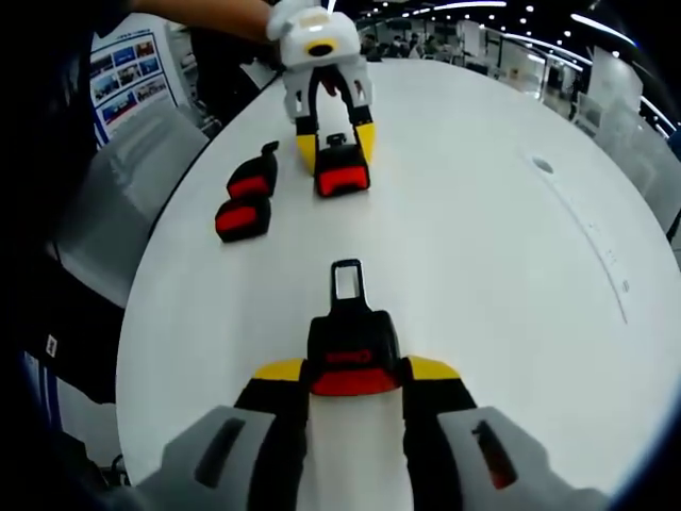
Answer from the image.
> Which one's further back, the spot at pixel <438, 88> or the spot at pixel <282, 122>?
the spot at pixel <438, 88>
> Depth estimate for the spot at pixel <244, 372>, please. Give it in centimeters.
13 cm
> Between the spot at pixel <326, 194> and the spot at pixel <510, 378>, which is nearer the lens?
the spot at pixel <510, 378>
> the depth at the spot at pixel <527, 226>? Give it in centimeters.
16 cm
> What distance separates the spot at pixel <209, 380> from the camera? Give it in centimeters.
12 cm
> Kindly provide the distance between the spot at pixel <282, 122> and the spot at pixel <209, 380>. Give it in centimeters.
45 cm
